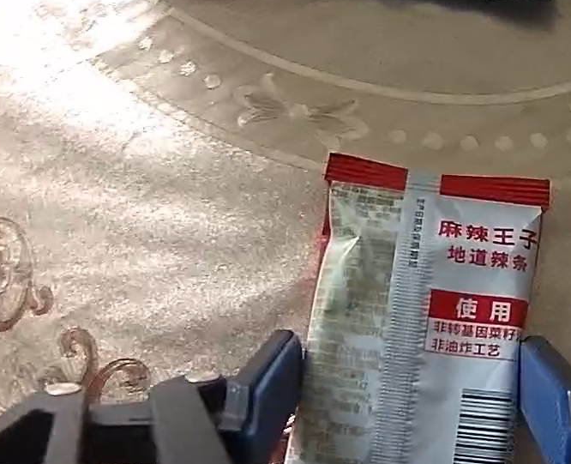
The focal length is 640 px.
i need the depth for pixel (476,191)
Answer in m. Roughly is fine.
~0.15 metres
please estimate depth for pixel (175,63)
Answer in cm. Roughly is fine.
~20 centimetres
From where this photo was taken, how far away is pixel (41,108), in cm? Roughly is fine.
~21 centimetres
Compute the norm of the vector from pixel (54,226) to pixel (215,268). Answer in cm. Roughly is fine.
~6 centimetres
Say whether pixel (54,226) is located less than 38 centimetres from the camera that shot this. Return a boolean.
true
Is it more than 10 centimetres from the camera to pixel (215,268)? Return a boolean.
true
